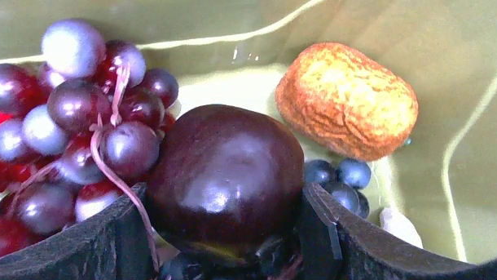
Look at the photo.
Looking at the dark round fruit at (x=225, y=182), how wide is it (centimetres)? ~5.4 centimetres
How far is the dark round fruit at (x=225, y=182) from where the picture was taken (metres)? ~0.119 metres
